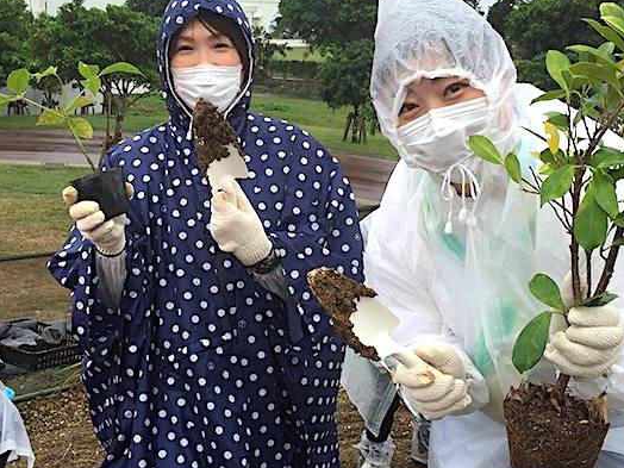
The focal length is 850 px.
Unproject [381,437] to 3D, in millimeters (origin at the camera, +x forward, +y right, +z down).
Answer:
(3319, 272, 795)

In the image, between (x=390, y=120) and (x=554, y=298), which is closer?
(x=554, y=298)

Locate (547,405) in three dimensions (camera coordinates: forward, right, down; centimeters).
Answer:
(154, 43, 31)

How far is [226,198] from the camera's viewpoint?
5.80ft

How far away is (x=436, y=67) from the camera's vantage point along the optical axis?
1.80 m

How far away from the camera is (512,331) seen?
1849 millimetres

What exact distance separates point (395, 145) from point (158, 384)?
2.57ft

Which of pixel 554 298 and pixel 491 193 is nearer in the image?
pixel 554 298

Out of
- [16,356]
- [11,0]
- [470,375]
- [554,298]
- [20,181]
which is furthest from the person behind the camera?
[11,0]

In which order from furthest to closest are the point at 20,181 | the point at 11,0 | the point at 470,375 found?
the point at 11,0 > the point at 20,181 > the point at 470,375

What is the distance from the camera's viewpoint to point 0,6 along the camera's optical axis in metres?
19.1

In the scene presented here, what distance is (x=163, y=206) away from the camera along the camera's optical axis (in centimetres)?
199

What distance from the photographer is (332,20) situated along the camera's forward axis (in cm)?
1150

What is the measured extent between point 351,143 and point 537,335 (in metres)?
13.8

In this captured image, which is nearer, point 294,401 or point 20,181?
point 294,401

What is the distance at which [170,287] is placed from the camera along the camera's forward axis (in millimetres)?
1958

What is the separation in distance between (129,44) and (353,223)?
8210 mm

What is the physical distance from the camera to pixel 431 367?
5.75ft

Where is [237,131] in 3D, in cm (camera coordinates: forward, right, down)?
(207, -18, -25)

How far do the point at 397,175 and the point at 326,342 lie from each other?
0.49m

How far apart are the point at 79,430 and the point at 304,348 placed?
2317mm

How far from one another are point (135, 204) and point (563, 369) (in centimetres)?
103

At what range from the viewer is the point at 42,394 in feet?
14.1
